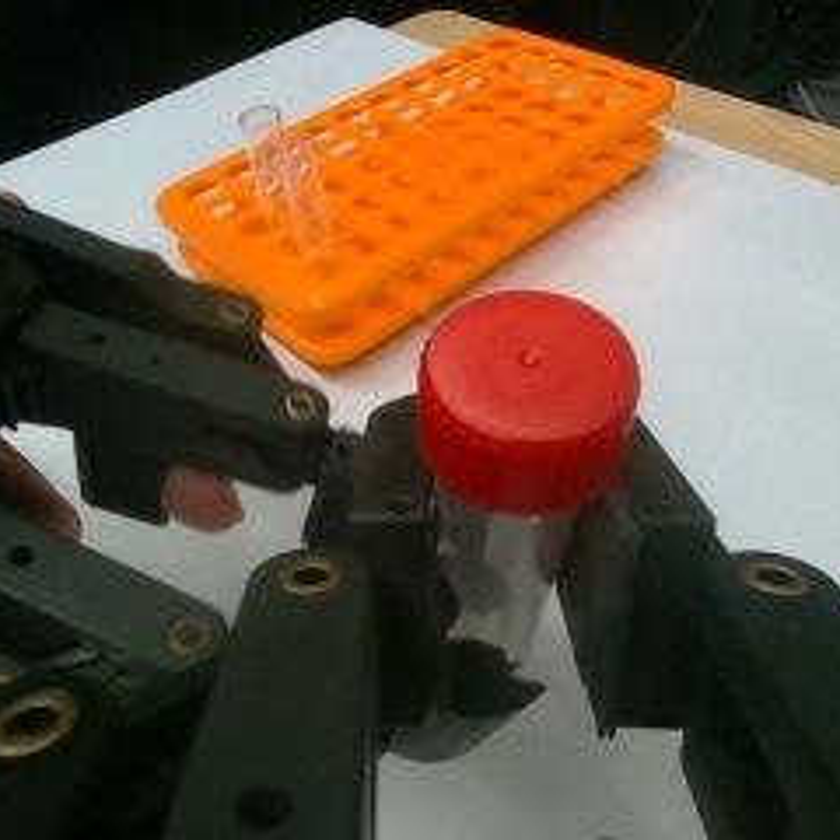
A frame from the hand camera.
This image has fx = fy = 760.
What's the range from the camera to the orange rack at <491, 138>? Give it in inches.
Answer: 14 inches
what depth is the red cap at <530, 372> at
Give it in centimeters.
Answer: 7 centimeters
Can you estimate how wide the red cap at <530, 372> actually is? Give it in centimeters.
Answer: 2 centimeters
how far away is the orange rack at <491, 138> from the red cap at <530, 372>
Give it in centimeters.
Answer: 32 centimeters
